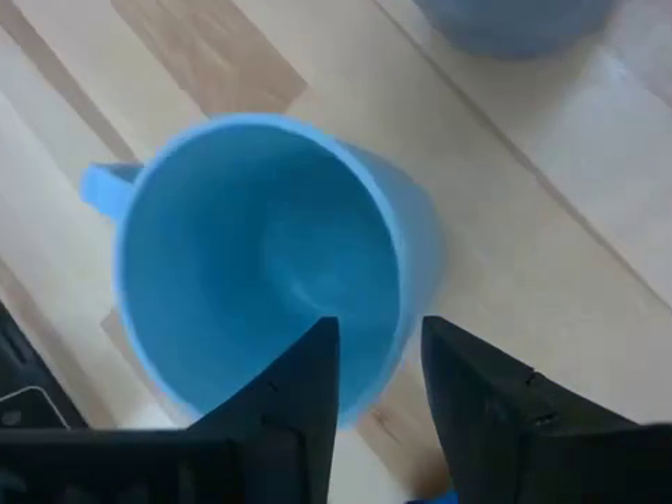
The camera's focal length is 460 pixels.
Camera-to-spot at pixel (452, 444) range in meters?
0.085 meters.
Camera-to-light blue mug at (258, 266) range in meters?
0.192 meters.
Looking at this photo, what's the depth of the spot at pixel (459, 297) in meters?
0.188 meters.
Using depth, how far is the spot at pixel (440, 235) from the light blue mug at (258, 266) in meters?
0.077 meters.
The spot at pixel (459, 300) closer than 0.1 meters to the lens?
No.
I need to know: is the spot at pixel (597, 199) nearer the camera than the spot at pixel (382, 462) is?
Yes.
